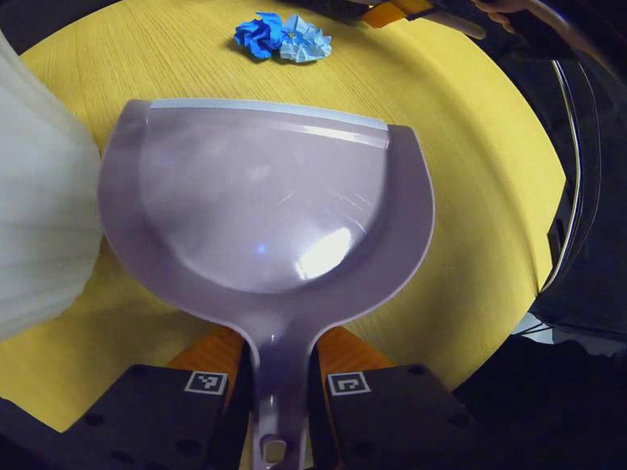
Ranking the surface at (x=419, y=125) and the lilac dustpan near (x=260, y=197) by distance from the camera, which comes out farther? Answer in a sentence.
Between the surface at (x=419, y=125) and the lilac dustpan near (x=260, y=197), the one lying at greater depth is the surface at (x=419, y=125).
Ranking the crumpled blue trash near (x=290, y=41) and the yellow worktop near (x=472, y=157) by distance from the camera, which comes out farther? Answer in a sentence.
Between the crumpled blue trash near (x=290, y=41) and the yellow worktop near (x=472, y=157), the one lying at greater depth is the yellow worktop.
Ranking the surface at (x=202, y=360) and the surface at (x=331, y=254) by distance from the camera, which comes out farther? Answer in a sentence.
Between the surface at (x=202, y=360) and the surface at (x=331, y=254), the one lying at greater depth is the surface at (x=331, y=254).
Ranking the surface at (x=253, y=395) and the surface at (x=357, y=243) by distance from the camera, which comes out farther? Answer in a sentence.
Between the surface at (x=253, y=395) and the surface at (x=357, y=243), the one lying at greater depth is the surface at (x=357, y=243).
